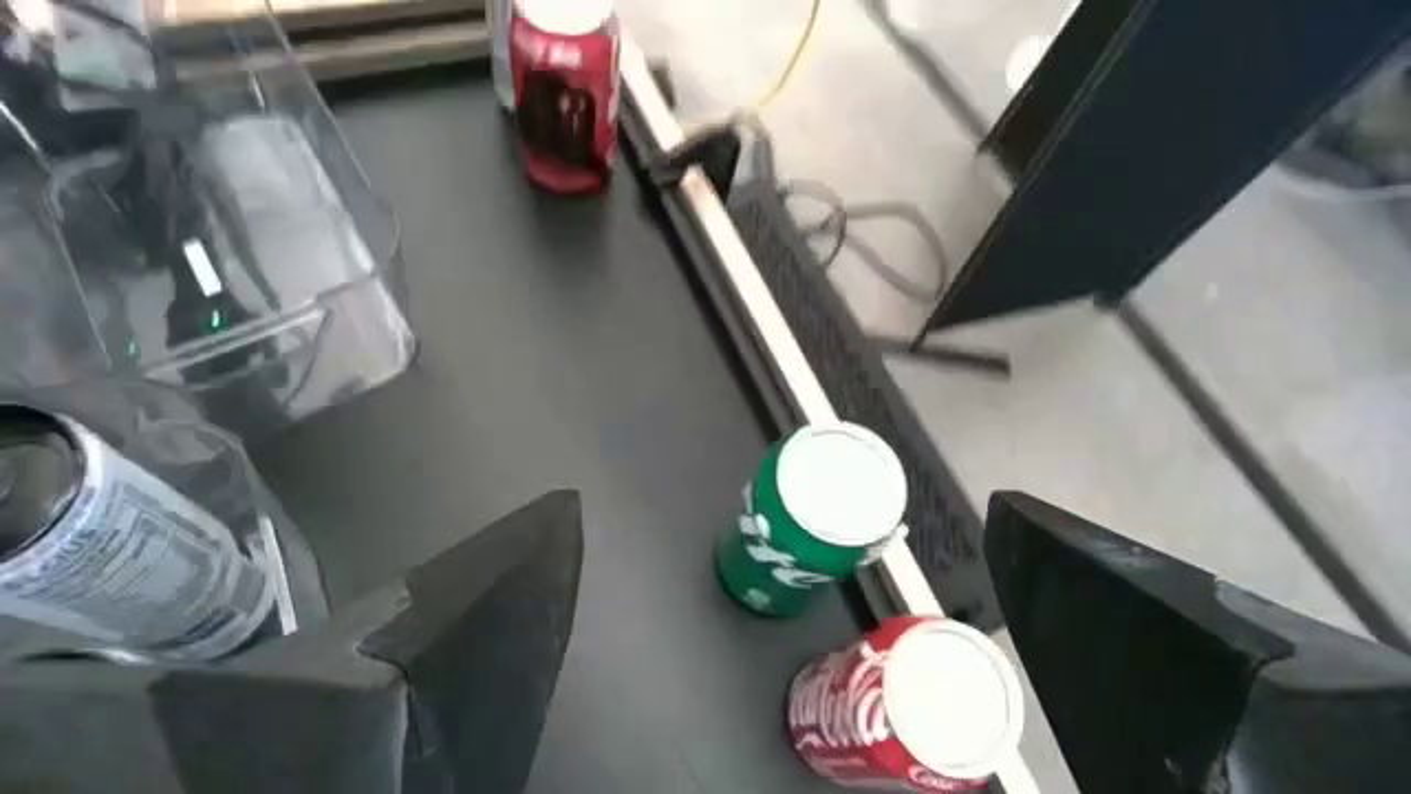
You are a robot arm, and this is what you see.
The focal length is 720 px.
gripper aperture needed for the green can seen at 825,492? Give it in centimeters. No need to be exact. approx. 6 centimeters
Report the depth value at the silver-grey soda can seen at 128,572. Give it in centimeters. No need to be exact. approx. 23 centimeters
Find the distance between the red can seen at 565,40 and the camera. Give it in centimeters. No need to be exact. approx. 39 centimeters
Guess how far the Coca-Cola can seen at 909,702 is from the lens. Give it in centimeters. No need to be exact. approx. 26 centimeters
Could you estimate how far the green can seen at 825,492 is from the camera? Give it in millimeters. approx. 282 millimeters
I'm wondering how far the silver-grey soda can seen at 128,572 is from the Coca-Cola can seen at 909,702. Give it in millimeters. approx. 267 millimeters
